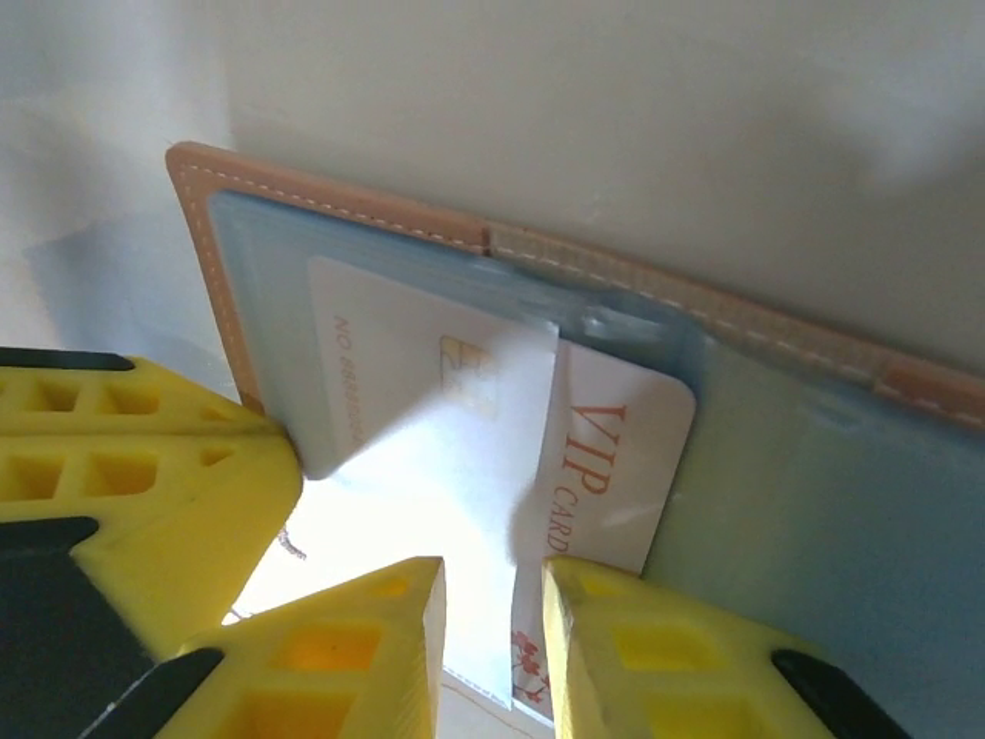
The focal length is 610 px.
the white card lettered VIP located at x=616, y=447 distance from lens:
73 mm
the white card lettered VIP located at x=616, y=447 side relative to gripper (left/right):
right
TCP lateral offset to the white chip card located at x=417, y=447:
left 13 mm
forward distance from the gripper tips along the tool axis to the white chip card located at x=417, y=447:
10 mm
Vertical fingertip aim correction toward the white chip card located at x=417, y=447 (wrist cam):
up
